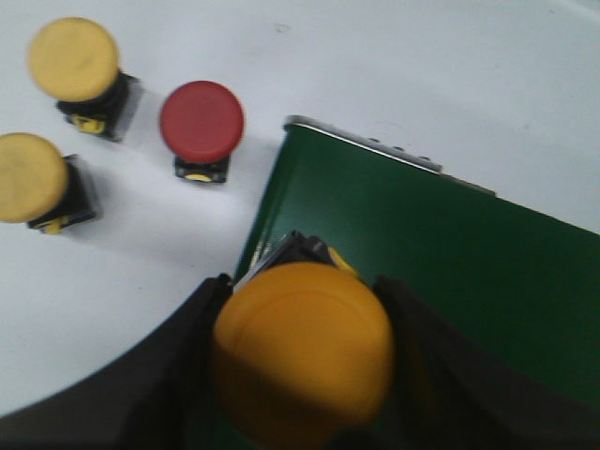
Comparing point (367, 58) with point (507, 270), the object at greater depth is point (367, 58).
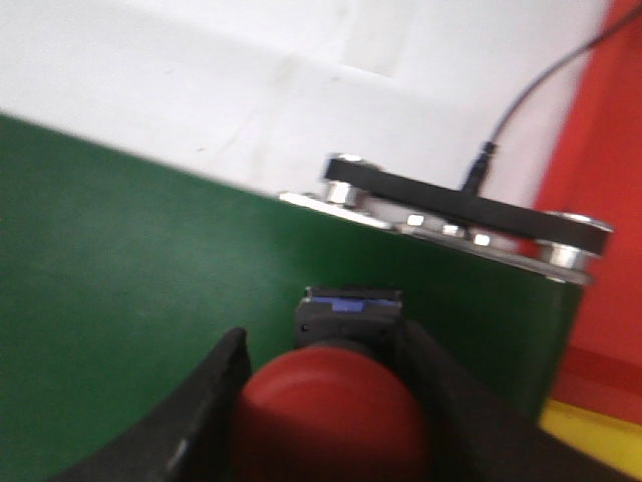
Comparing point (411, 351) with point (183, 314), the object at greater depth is point (183, 314).
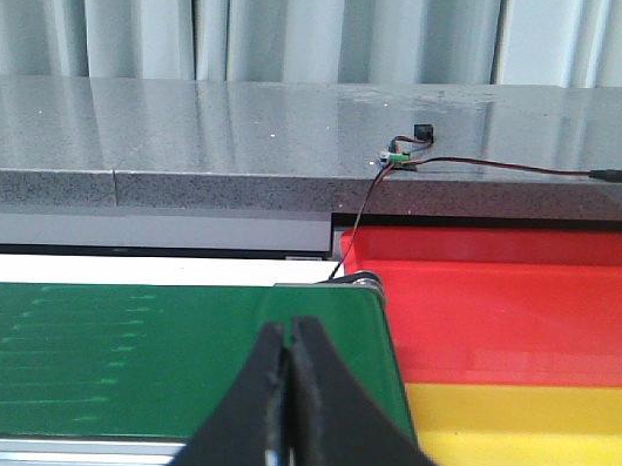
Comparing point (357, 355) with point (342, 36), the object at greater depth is point (342, 36).
